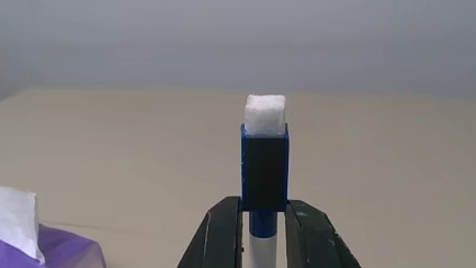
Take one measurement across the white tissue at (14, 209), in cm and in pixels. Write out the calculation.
True size ≈ 4.8 cm
Edges: (7, 244), (19, 191)
Size in pixels = √((19 - 7)² + (244 - 191)²) = 54 px
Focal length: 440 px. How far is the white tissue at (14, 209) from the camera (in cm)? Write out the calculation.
Distance = focal length · true size / size in pixels = 440 · 4.8 / 54 = 39.1 cm
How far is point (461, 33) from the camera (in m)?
1.180
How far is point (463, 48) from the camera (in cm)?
120.1
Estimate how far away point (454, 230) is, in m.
0.473
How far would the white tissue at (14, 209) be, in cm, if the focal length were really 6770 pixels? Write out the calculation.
Distance = focal length · true size / size in pixels = 6770 · 4.8 / 54 = 601.8 cm
